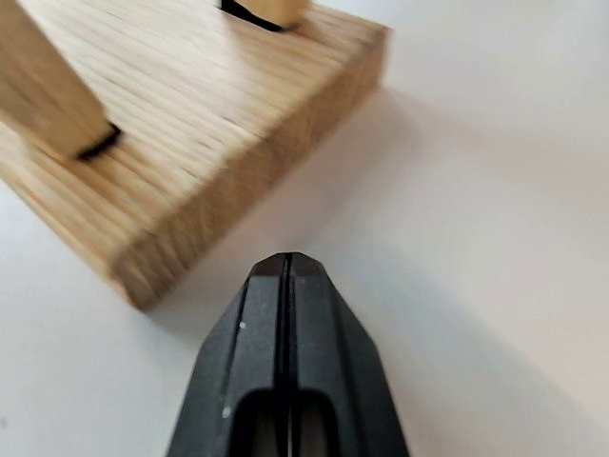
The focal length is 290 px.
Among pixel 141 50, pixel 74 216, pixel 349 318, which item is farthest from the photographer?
pixel 141 50

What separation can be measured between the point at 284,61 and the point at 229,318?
11.4 cm

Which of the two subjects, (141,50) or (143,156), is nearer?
(143,156)

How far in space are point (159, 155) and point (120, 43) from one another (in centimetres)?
8.8

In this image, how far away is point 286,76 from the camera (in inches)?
4.71

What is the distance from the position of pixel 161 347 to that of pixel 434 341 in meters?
0.086

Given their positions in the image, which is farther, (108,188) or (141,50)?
(141,50)

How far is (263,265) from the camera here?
0.080m

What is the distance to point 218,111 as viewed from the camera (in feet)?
0.352

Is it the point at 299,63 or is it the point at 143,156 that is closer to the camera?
the point at 143,156

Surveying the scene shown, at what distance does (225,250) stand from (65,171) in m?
0.057

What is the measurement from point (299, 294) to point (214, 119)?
0.075m

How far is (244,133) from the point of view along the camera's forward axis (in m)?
0.102

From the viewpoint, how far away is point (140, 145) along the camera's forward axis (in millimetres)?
98

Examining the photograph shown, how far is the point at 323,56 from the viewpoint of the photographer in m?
0.127

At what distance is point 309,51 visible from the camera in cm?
12.9

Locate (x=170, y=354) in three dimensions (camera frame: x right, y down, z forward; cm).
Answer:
(-3.9, 3.4, 9.0)

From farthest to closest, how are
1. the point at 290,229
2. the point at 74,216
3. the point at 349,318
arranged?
the point at 290,229
the point at 74,216
the point at 349,318

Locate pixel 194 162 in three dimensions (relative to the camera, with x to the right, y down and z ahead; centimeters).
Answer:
(-3.3, -2.7, 9.4)

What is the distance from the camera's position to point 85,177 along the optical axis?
92mm

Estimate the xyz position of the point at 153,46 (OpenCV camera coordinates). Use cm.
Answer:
(-6.6, -9.3, 13.5)

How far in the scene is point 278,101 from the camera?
0.111m
